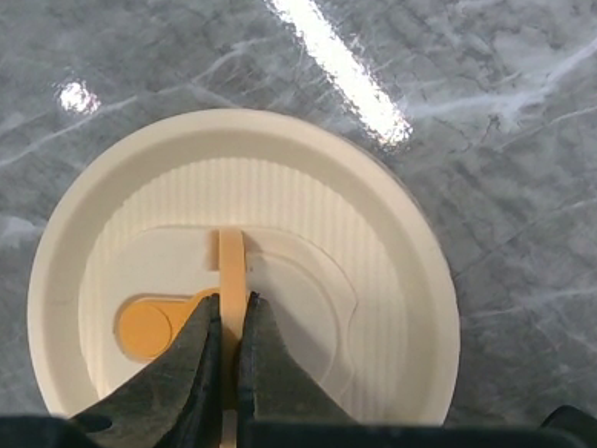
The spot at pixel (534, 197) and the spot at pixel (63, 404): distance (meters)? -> 0.161
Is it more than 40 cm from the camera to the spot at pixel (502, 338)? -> No.
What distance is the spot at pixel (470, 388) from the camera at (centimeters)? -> 21.2
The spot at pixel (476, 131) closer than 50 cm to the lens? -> Yes.
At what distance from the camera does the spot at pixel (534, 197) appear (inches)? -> 8.1
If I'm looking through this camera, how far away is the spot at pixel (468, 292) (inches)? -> 8.3
